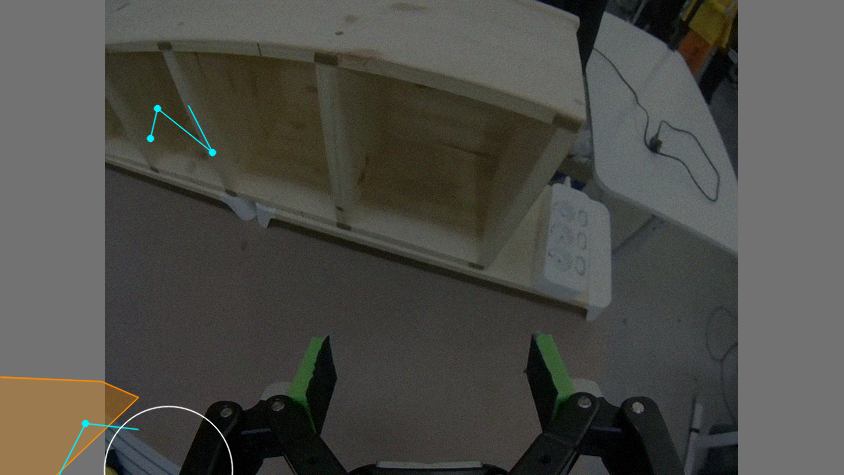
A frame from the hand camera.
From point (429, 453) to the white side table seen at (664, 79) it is 141.0 cm.
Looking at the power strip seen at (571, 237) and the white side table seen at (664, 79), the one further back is the white side table.
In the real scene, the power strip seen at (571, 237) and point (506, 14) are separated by 32.1 cm, point to point.
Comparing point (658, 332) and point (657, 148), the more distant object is point (658, 332).
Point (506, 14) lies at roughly 30.1 cm from the camera.
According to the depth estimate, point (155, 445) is 35.4 cm from the camera.
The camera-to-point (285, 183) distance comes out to 49.6 cm.
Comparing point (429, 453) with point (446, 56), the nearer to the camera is point (446, 56).
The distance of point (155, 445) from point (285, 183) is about 44.4 cm.
